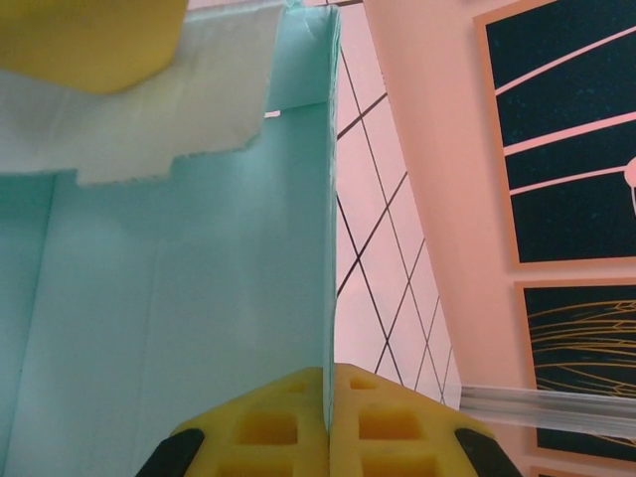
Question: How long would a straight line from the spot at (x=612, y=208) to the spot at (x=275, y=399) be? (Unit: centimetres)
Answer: around 53.2 centimetres

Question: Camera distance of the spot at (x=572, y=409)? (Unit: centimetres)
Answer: around 61.4 centimetres

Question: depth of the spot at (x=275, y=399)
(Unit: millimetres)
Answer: around 73 millimetres

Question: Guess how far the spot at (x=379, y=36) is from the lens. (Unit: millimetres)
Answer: around 459 millimetres

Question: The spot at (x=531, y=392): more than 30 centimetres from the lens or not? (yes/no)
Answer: yes

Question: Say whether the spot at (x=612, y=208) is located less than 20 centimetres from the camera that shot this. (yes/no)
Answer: no

